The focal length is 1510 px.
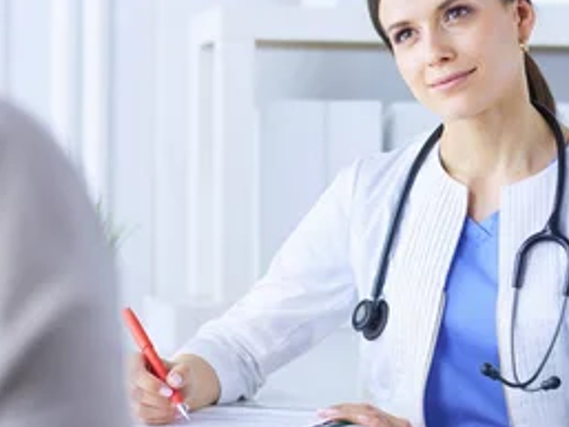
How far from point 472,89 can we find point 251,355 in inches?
17.0

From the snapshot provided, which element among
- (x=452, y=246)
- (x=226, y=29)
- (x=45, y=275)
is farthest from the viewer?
(x=226, y=29)

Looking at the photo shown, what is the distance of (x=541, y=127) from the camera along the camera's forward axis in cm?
193

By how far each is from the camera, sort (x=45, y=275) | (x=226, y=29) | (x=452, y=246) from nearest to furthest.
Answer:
1. (x=45, y=275)
2. (x=452, y=246)
3. (x=226, y=29)

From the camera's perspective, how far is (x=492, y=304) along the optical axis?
71.4 inches

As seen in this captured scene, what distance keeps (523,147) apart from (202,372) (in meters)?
0.53

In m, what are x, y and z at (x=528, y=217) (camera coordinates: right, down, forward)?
(0.29, 0.01, 1.83)

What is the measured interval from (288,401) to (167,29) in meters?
1.09

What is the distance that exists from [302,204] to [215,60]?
0.93 feet

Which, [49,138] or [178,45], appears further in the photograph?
[178,45]

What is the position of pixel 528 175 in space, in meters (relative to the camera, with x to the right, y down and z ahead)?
(0.30, -0.05, 1.88)

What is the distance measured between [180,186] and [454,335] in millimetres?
1042

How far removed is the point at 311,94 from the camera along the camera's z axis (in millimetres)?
2797

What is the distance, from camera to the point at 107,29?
2.74 meters

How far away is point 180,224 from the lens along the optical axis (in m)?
2.76

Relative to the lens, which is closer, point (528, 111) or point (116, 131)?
point (528, 111)

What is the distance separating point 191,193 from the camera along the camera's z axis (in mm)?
2720

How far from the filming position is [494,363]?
179 cm

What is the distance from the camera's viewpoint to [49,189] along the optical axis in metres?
0.59

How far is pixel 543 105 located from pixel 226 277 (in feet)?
2.44

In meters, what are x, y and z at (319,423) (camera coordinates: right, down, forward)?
(0.03, 0.20, 1.46)

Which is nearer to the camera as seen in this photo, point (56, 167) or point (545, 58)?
point (56, 167)

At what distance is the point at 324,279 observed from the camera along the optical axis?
6.49ft
